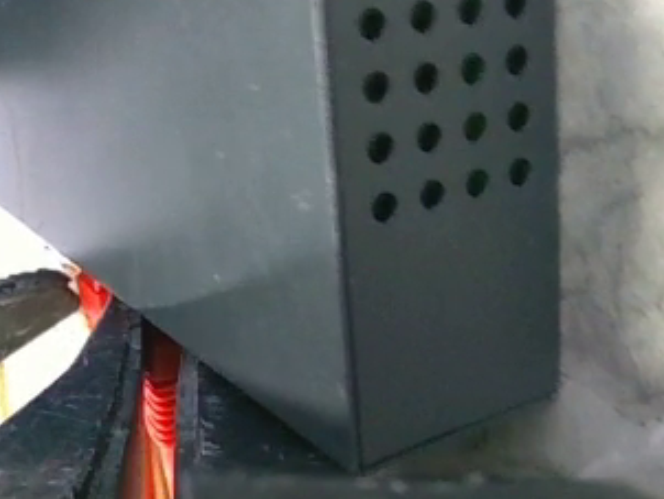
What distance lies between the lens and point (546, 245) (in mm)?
82

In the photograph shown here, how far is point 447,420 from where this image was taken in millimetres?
81

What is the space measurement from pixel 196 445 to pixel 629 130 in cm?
4.8

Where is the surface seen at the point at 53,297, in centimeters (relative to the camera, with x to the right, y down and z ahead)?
(-5.6, 1.0, 17.0)

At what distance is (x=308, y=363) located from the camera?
0.256 ft

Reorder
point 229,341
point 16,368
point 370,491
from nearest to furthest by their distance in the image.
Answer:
point 370,491, point 229,341, point 16,368

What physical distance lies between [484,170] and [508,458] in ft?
0.13

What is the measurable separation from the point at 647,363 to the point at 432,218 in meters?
0.03

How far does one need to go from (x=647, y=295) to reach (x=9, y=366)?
1.050 feet

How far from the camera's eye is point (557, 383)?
3.47 inches

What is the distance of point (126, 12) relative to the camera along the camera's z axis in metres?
0.09

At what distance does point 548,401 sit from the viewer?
3.66 inches

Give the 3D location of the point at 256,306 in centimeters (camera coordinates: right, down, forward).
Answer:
(-0.8, 0.6, 8.5)

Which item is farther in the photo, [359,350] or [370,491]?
[359,350]

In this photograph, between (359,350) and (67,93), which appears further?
(67,93)

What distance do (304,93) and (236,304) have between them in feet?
0.10

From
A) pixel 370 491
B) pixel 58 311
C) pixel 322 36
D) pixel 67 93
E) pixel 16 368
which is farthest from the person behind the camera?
pixel 16 368

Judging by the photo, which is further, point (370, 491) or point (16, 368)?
point (16, 368)

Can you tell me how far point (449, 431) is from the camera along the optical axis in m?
0.08

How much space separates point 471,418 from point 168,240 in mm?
40

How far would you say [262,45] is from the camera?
7.0 cm

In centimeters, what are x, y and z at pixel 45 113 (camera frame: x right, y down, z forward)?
(-4.5, -2.2, 13.2)

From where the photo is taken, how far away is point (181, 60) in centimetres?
8.4
